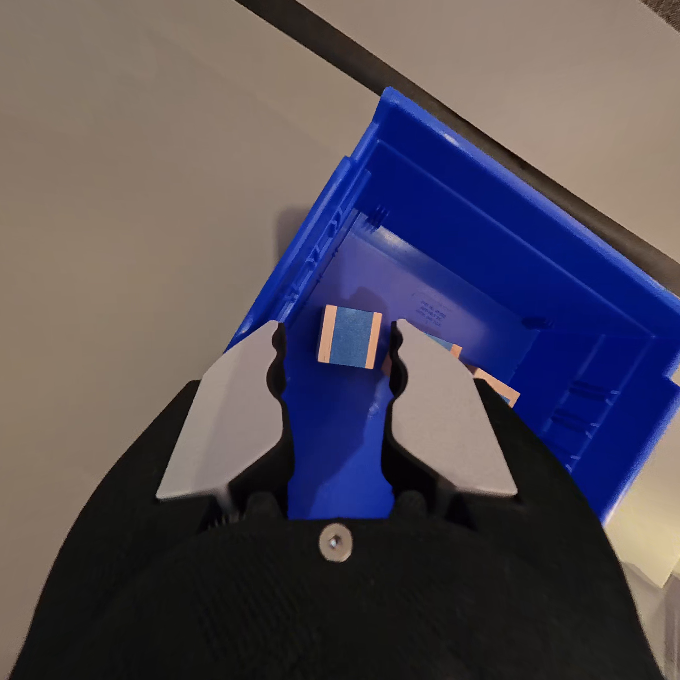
Q1. Need the closer of point (542, 463) and the striped cube at (349, 341) to the camera.
A1. Point (542, 463)

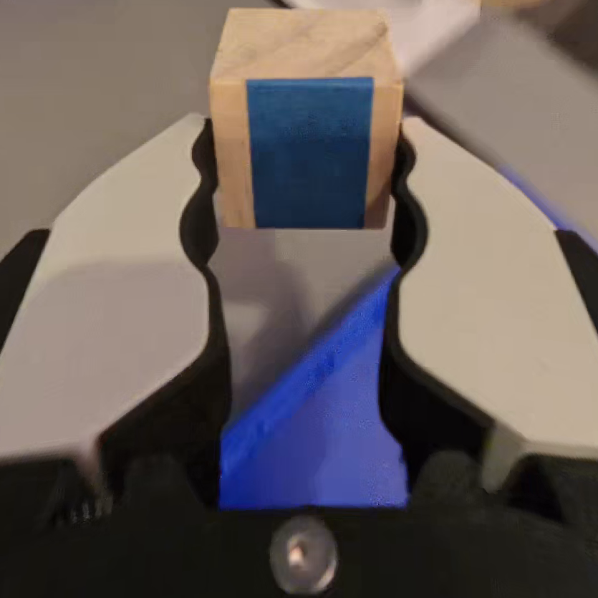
Q2. Need the closer of point (250, 271) and the wooden cube at (305, 134) to the camera.
A2. The wooden cube at (305, 134)

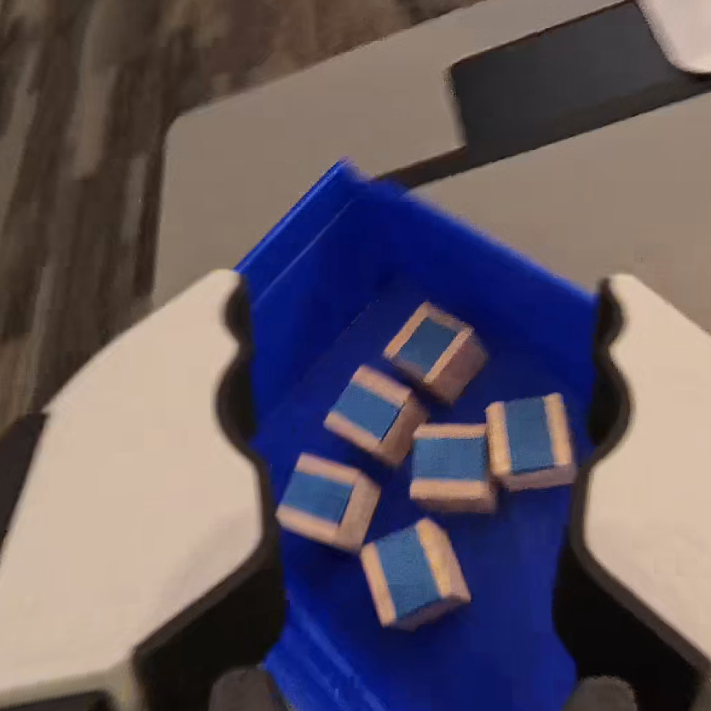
Q3. Need the closer of point (323, 477) and point (129, 371) to the camera.
A3. Point (129, 371)

